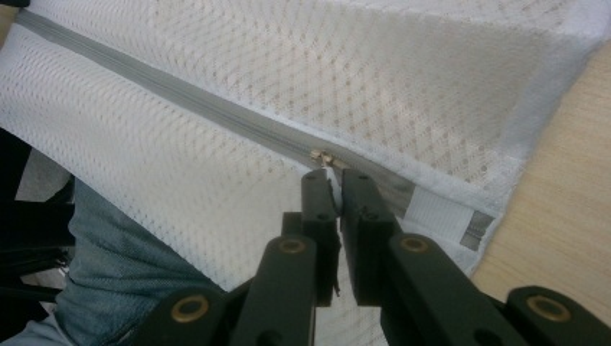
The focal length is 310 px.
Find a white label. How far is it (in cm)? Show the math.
Pixel: (451, 219)
Edges: (409, 205), (467, 227)
Size in pixels = √((467 − 409)² + (227 − 205)²) = 62 px
True size ≈ 2.7 cm
Depth = focal length × true size ÷ size in pixels = 310 × 2.7 ÷ 62 = 13.5 cm
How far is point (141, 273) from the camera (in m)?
0.276
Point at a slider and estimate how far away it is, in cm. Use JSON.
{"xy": [322, 156], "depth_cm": 15.4}
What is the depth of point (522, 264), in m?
0.121
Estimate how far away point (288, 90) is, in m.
0.166
